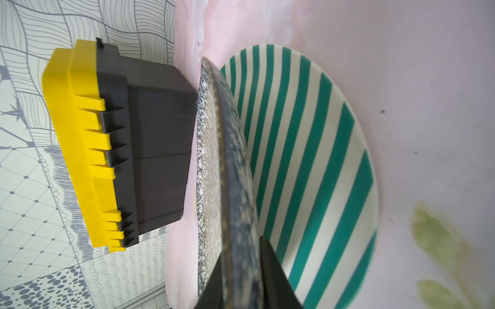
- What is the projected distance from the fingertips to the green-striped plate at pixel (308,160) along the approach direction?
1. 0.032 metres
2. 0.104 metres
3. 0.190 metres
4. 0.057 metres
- 4
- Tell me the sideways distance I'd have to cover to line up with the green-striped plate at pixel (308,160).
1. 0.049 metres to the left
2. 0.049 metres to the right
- 2
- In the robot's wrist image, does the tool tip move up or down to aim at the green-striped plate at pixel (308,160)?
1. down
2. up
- 2
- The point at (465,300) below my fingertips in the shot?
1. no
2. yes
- 2
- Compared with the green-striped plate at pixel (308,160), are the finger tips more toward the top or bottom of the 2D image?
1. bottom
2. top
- 1
